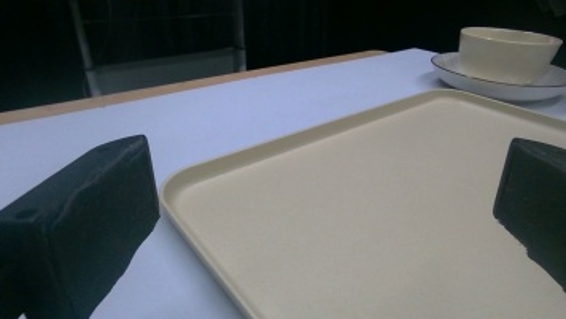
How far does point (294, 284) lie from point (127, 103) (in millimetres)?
318

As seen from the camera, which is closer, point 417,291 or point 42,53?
point 417,291

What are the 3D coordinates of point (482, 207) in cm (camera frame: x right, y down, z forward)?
(14.0, 3.4, 23.3)

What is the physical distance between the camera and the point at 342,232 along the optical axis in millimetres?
211

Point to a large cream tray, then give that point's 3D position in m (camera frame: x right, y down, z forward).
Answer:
[380,211], at (0.066, 0.036, 0.229)

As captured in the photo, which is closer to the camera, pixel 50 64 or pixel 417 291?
pixel 417 291

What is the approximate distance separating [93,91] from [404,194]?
1626 mm

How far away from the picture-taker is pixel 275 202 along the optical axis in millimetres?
238

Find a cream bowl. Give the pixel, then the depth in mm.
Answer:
(509, 51), 411 mm

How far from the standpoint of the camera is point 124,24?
158.1 centimetres

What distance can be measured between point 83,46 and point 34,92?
28.1cm

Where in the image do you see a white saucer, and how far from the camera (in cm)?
[476,81], 41.3 cm

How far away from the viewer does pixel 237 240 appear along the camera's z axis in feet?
0.671

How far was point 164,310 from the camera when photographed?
16.3cm

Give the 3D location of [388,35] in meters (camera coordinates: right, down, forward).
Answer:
(0.342, -0.399, 1.094)

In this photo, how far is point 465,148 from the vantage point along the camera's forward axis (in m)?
0.311

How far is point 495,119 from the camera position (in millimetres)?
372

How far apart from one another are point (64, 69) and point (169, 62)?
0.422 m

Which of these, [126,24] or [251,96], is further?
[126,24]

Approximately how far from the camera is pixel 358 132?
33.6 centimetres
